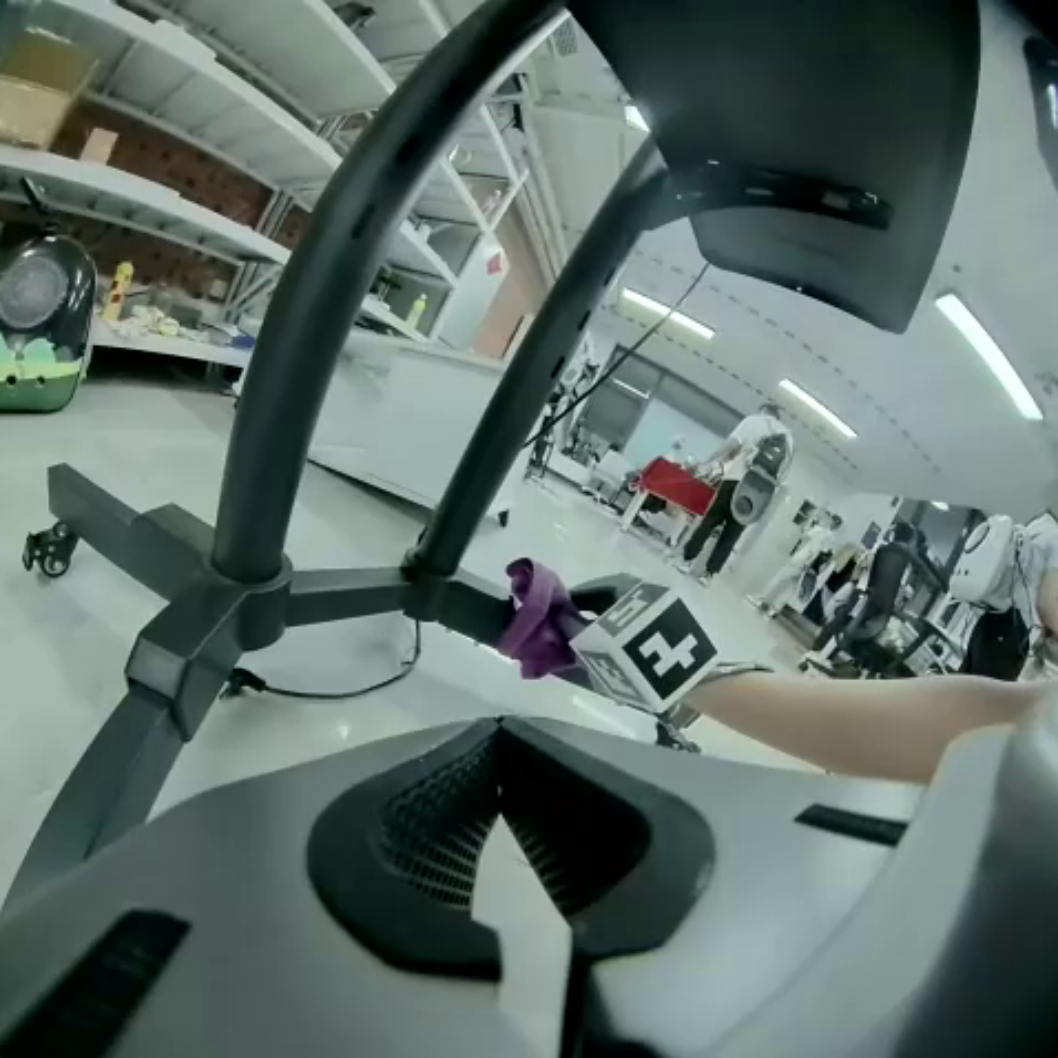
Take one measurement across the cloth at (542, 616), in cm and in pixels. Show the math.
Real span: about 12.6 cm
Opposite edges: (535, 677), (549, 569)
Apparent span = sqrt((549 - 535)^2 + (677 - 569)^2) = 109 px
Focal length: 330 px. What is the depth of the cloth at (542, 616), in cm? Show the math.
Distance = focal length * real span / apparent span = 330 * 12.6 / 109 = 38.1 cm
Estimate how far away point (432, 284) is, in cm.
184.4
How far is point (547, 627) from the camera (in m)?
0.358
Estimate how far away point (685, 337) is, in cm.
413.8
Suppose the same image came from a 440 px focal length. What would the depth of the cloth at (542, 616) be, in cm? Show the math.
Distance = focal length * real span / apparent span = 440 * 12.6 / 109 = 50.9 cm
